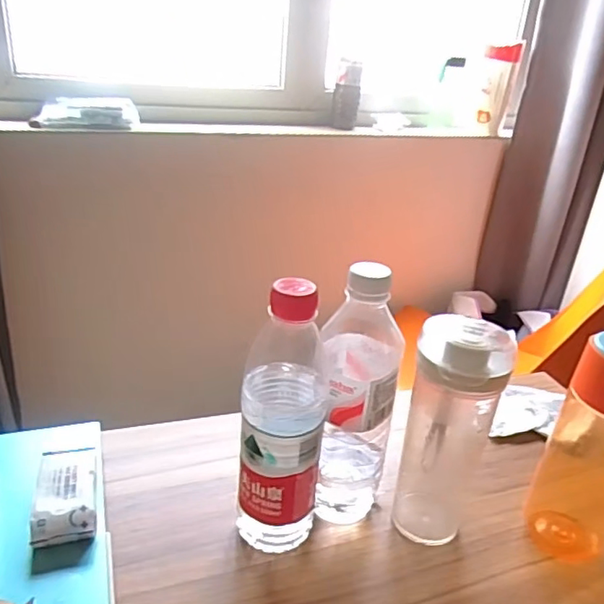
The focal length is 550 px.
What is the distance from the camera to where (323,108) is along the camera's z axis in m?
1.410

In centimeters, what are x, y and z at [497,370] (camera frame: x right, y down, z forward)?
(13.9, 4.9, 39.1)

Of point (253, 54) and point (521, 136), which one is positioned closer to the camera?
point (253, 54)

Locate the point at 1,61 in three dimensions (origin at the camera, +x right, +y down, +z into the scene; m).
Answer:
(-0.604, -0.483, 1.106)

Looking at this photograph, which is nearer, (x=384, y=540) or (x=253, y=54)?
(x=384, y=540)

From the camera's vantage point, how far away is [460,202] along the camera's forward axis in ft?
5.363

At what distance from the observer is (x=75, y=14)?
1.174 metres

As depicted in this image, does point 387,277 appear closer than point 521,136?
Yes

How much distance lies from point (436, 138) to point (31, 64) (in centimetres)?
101.9

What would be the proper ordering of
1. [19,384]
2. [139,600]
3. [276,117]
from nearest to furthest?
[139,600] < [19,384] < [276,117]

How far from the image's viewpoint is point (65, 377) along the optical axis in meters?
1.349

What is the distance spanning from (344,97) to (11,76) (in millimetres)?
740

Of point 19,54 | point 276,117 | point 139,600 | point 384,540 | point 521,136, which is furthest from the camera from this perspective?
point 521,136

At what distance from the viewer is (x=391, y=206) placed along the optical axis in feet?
5.287

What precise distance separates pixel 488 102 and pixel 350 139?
1.279ft

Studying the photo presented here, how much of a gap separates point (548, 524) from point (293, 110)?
1.169m

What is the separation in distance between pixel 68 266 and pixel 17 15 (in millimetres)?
527

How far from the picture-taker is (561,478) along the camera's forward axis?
0.471 m

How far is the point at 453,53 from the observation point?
1425mm

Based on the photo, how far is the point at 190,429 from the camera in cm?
58.8

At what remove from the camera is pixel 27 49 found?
3.719 feet

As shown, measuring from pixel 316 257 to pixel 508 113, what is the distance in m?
0.666

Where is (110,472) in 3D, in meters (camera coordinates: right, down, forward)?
(-0.177, 0.158, 0.508)
